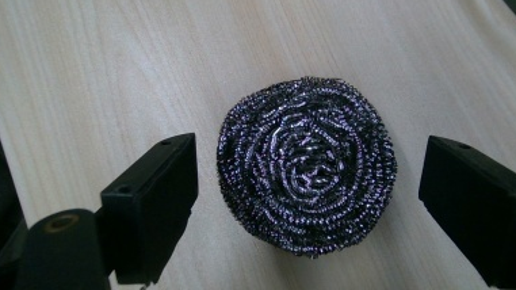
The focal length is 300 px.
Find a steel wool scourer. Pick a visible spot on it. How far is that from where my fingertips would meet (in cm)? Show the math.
Where the fingertips would meet: at (303, 144), depth ≈ 11.2 cm
Steel wool scourer: at (305, 164), depth ≈ 9.0 cm
Ahead = object depth - fingertip depth = 9.0 - 11.2 = -2.2 cm
Right of the fingertips ≈ -0.1 cm
Down from the fingertips ≈ 0.5 cm
Straight-line distance = sqrt(ahead^2 + right^2 + down^2) = sqrt((-2.2)^2 + (-0.1)^2 + 0.5^2) = 2.3 cm
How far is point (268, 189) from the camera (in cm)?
9.1
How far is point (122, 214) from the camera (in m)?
0.061
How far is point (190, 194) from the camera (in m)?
0.088
